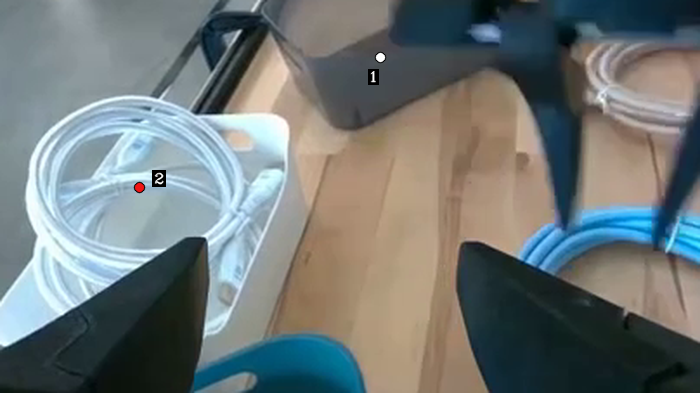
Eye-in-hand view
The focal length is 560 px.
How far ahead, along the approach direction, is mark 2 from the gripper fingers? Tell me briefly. Approximately 10.9 inches.
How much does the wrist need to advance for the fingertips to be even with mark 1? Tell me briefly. Around 14.3 inches forward.
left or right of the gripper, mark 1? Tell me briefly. I'm going with right.
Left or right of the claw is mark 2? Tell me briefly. I'd say left.
